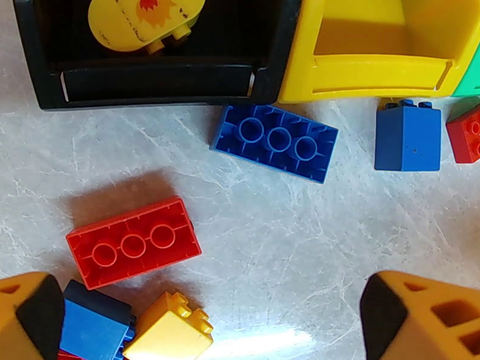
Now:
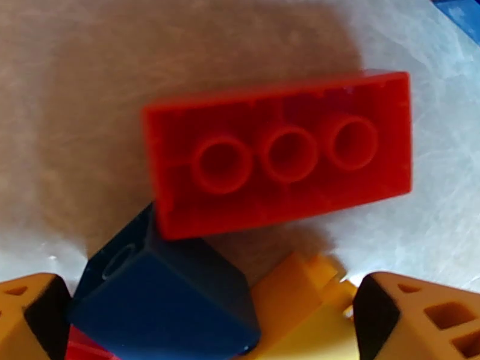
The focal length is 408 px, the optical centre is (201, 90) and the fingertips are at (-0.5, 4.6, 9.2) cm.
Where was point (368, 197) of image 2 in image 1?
[178, 259]
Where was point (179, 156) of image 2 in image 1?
[86, 254]
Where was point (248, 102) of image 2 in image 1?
[108, 226]
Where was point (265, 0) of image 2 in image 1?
[116, 173]
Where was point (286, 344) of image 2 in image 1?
[155, 333]
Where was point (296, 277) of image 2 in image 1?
[161, 303]
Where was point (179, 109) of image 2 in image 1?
[81, 233]
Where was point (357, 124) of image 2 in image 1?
[161, 227]
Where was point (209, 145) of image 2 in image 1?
[96, 247]
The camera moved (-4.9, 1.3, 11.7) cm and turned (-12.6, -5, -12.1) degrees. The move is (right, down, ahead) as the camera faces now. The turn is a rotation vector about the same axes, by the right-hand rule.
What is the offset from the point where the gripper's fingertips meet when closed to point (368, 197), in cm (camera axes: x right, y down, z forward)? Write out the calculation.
Same point in image 1: (178, 259)
Lens distortion: too large to triangulate
Estimated depth ≈ 9.2 cm
Right of the camera ≈ 4.2 cm
Down from the camera ≈ 2.7 cm
Offset = (right, down, depth) − fingertips = (4.2, 2.7, 9.2) − (-0.5, 4.6, 9.2) = (4.7, -1.9, 0.0) cm
Between the fingers? maybe
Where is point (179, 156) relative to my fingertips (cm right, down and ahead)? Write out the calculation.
Same point in image 1: (86, 254)
Lens distortion: too large to triangulate
Estimated depth ≈ 9.2 cm
Right of the camera = (x − centre x) × depth ÷ focal length = (179 − 201) × 9.2 ÷ 408 = -0.5 cm
Down from the camera = (y − centre y) × depth ÷ focal length = (156 − 90) × 9.2 ÷ 408 = 1.5 cm
Offset = (right, down, depth) − fingertips = (-0.5, 1.5, 9.2) − (-0.5, 4.6, 9.2) = (0.0, -3.1, 0.0) cm
Between the fingers? no
